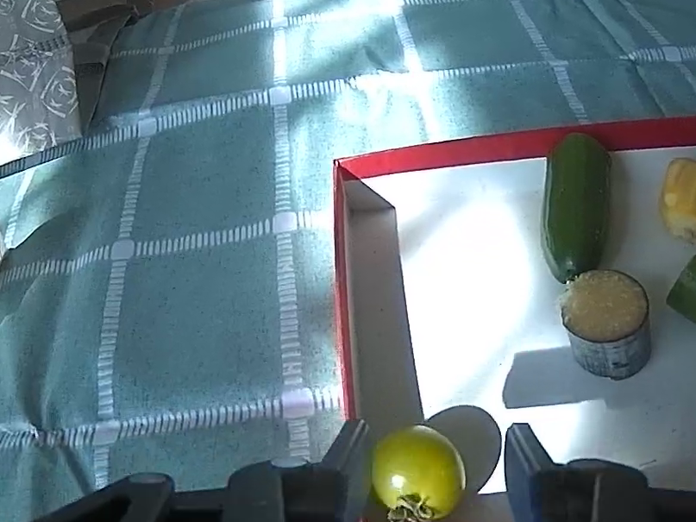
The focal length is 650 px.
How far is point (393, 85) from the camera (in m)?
0.39
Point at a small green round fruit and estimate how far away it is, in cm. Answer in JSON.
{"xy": [417, 468], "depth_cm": 20.9}
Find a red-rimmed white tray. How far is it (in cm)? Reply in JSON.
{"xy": [447, 293], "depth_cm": 29.2}
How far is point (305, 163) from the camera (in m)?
0.35
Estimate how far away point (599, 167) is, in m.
0.30
